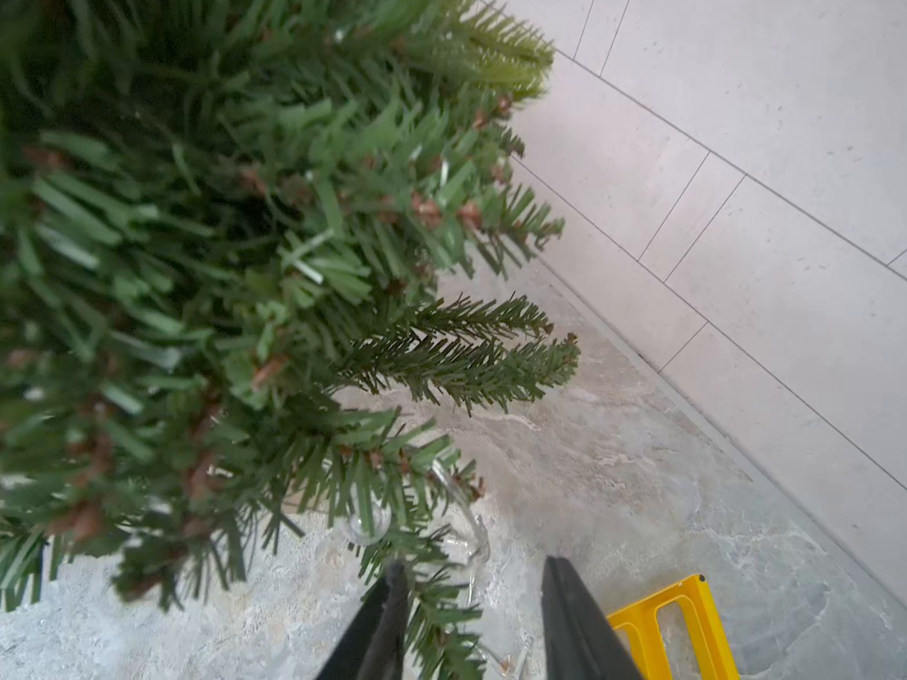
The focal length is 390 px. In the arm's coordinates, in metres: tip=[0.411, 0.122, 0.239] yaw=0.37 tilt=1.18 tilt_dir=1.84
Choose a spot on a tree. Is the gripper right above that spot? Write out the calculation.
Tree: at (222, 168)
Spot straight below the gripper: (396, 659)
Error right in the image ≈ -0.059 m
Error up in the image ≈ 0.041 m
Image right, in the arm's axes = (cos(yaw), sin(yaw)) = (cos(0.37), sin(0.37)) = (0.932, 0.362)
Image up, in the arm's axes = (-sin(yaw), cos(yaw)) = (-0.362, 0.932)
Move = error right * image right + error up * image up = -0.059 * (0.932, 0.362) + 0.041 * (-0.362, 0.932) = (-0.070, 0.017) m
Target = tip + move = (0.411, 0.122) + (-0.070, 0.017) = (0.341, 0.139) m
Distance to move = sqrt((-0.070)^2 + 0.017^2) = 0.072 m
Lined up (within 0.02 m)? 0.072 >= 0.02, so no
